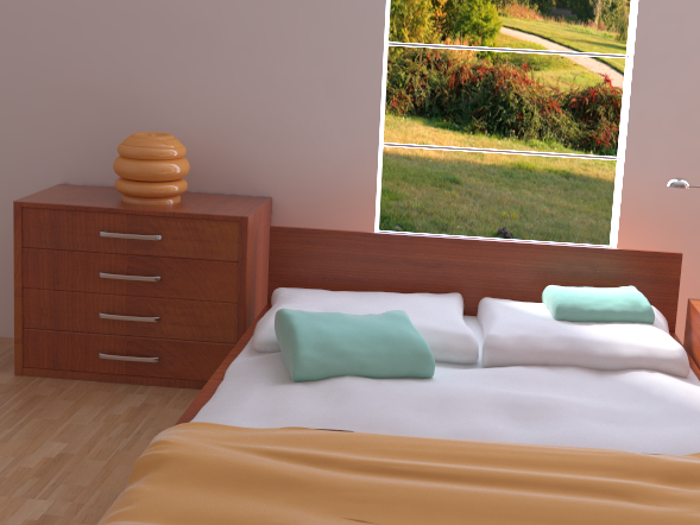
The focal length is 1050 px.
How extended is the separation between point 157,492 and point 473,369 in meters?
1.15

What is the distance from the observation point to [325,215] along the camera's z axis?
393 cm

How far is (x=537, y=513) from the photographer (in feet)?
6.95

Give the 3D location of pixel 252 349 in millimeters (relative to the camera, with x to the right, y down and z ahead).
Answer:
(-289, 258, 3175)

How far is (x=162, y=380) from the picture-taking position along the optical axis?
12.2 feet

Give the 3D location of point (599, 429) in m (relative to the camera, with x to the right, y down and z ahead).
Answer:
(0.62, 0.41, 2.63)

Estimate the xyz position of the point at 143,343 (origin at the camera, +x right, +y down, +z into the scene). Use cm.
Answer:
(-71, 28, 369)

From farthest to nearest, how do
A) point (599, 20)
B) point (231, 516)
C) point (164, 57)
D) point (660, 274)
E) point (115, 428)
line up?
point (599, 20) → point (164, 57) → point (660, 274) → point (115, 428) → point (231, 516)

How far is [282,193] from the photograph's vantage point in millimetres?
3934

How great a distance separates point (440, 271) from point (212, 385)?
1.06m

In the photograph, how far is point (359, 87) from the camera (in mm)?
3814

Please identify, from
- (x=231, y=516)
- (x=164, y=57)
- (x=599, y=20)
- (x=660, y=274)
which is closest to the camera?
(x=231, y=516)

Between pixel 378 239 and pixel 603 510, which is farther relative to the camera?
pixel 378 239

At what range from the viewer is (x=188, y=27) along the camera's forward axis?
12.6ft

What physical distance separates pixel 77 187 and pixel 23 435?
1075 mm

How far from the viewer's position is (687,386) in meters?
2.98

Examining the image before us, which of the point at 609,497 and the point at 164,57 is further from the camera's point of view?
the point at 164,57

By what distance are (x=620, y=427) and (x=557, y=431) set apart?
0.21 m

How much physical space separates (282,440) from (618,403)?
3.22 ft

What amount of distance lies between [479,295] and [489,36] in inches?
98.3

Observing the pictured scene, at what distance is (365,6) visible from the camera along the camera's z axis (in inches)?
148

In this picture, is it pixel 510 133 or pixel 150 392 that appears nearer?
pixel 150 392

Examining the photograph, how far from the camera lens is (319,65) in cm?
381
